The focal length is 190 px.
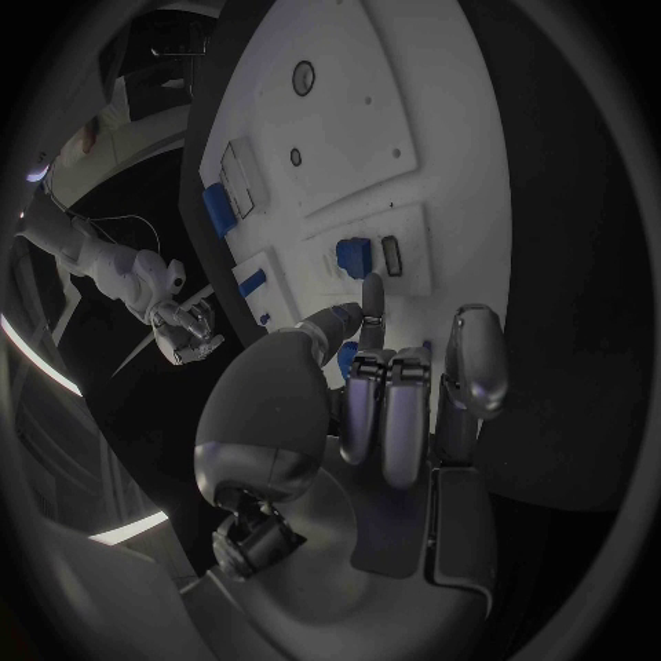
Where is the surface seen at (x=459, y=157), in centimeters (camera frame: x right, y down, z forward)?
(6.8, -7.4, 7.1)

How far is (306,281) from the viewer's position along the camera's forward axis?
0.696ft

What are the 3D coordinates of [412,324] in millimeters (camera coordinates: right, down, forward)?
(66, -4, 148)

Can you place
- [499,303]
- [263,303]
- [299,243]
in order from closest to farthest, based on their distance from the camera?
[499,303], [299,243], [263,303]

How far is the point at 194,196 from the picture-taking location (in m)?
0.319

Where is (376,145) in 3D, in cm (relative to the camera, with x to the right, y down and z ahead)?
(2.6, -8.8, 8.9)

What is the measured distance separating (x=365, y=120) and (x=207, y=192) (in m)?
0.240

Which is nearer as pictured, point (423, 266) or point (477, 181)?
point (477, 181)

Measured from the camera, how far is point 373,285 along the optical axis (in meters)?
0.129

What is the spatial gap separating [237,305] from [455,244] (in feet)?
1.593

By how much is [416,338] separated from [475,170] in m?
0.111

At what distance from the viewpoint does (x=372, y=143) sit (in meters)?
0.090

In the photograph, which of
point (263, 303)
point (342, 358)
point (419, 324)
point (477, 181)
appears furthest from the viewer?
point (263, 303)

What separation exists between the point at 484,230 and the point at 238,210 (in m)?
0.240

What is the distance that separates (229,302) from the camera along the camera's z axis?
501 mm

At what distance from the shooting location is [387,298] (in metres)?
0.152

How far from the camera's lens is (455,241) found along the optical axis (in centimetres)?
9.7

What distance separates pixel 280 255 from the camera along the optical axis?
0.219 m

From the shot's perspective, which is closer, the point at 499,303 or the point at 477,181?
the point at 477,181

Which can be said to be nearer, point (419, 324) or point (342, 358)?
point (419, 324)

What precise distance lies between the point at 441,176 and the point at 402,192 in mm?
26

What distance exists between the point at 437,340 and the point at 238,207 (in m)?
0.243

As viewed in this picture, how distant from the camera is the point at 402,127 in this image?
7.5 centimetres
